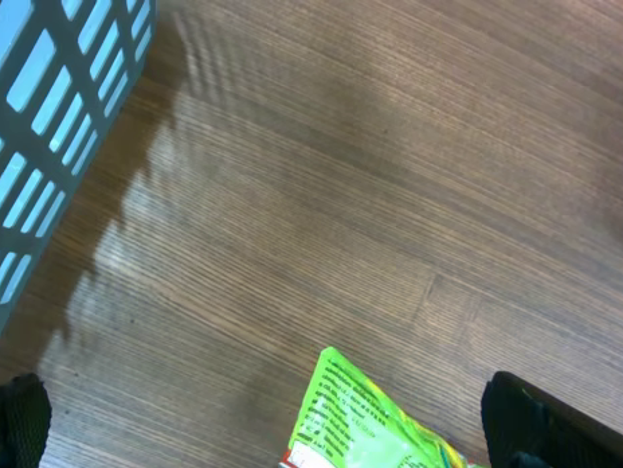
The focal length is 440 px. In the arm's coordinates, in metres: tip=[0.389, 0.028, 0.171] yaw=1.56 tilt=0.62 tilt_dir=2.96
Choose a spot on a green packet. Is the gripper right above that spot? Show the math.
Green packet: pixel (357, 443)
Where the gripper would land: (232, 342)
Error right in the image ≈ 0.072 m
Error up in the image ≈ -0.055 m
Image right, in the arm's axes = (cos(yaw), sin(yaw)) = (cos(1.56), sin(1.56)) = (0.011, 1.000)
Image up, in the arm's axes = (-sin(yaw), cos(yaw)) = (-1.000, 0.011)
Move = error right × image right + error up × image up = 0.072 × (0.011, 1.000) + (-0.055) × (-1.000, 0.011) = (0.056, 0.071) m
Goal = tip + move = (0.389, 0.028) + (0.056, 0.071) = (0.445, 0.099) m
Length of the move = √(0.056² + 0.071²) = 0.090 m
Lined up (within 0.02 m)? 0.090 ≥ 0.02, so no
